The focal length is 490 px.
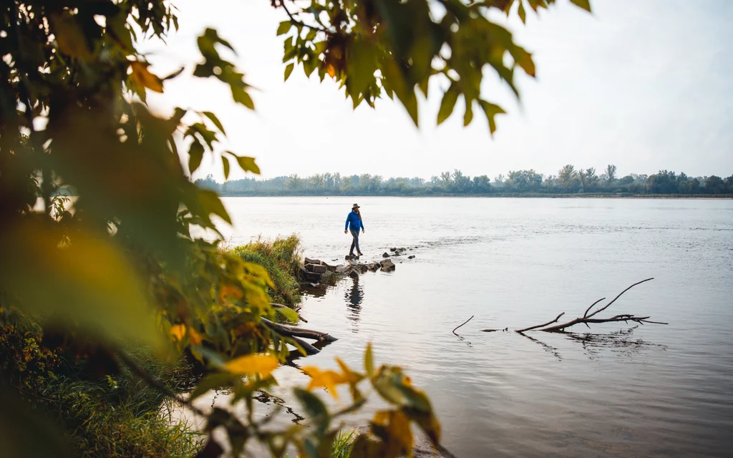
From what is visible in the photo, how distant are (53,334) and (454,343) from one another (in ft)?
38.6

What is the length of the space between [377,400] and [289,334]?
234cm

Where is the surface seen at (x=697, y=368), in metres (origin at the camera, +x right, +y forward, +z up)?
(7.71, 11.42, -3.24)

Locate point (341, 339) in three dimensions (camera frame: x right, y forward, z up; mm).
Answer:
(-628, 12117, -2733)

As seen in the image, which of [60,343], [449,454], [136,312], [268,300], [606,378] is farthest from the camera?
[606,378]

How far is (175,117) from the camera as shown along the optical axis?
126 centimetres

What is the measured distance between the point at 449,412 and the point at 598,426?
2478 millimetres

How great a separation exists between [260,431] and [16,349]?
5289 millimetres

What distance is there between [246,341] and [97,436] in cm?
396

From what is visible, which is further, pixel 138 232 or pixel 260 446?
pixel 260 446

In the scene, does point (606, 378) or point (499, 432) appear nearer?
point (499, 432)

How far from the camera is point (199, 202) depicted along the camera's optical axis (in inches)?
37.2

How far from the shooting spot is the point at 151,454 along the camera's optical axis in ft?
16.1

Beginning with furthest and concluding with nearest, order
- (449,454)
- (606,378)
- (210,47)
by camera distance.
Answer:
(606,378) > (449,454) > (210,47)

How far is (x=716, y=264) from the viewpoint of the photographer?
29750 millimetres

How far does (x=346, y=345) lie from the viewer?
1160 centimetres

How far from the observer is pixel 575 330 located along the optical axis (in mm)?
14289

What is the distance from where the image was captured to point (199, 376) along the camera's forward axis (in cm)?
823

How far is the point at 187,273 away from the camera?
4.17ft

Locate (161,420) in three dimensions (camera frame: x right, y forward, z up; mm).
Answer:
(-2409, 5758, -2249)

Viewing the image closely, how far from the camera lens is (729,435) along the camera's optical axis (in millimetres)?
8125

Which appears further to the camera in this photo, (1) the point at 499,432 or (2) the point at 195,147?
(1) the point at 499,432

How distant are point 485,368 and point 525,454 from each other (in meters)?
3.65
